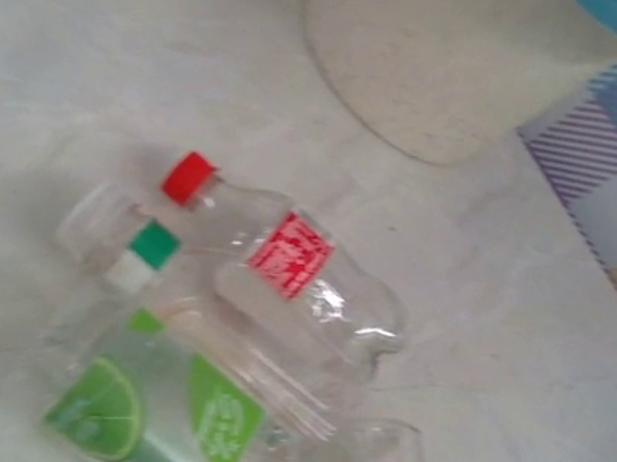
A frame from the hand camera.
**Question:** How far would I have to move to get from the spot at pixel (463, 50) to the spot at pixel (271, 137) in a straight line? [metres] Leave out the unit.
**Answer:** 0.153

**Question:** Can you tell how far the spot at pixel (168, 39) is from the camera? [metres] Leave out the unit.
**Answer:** 0.447

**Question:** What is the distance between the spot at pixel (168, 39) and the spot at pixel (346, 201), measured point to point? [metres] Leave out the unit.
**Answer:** 0.174

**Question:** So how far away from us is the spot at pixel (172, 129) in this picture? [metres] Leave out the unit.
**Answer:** 0.404

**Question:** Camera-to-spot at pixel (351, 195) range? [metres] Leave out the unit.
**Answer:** 0.480

